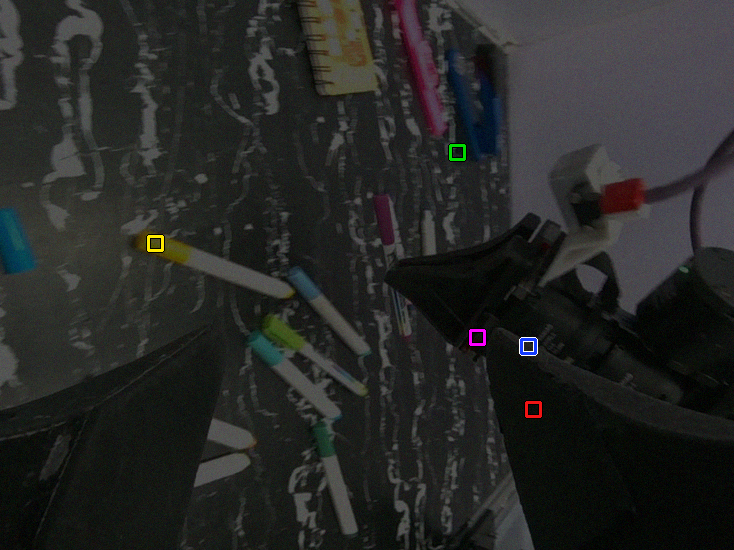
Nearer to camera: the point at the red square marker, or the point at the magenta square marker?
the point at the red square marker
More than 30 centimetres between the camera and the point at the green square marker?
yes
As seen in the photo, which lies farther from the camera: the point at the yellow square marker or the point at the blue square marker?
the point at the yellow square marker
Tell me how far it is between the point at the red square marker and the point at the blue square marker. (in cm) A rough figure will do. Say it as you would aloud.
two centimetres
